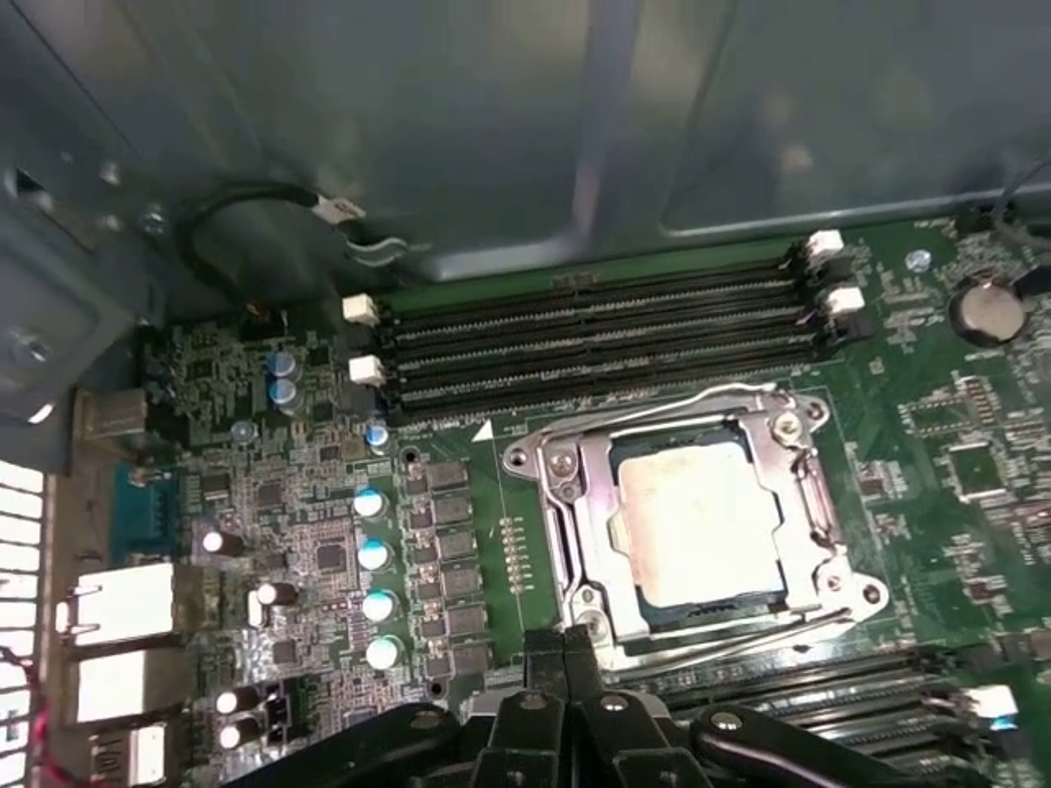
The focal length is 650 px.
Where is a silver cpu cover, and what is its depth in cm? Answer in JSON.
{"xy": [710, 521], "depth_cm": 18.5}
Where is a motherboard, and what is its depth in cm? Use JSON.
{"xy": [757, 460], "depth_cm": 19.2}
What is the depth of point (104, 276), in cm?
14.9
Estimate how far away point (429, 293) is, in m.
0.214
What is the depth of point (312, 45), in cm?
12.8
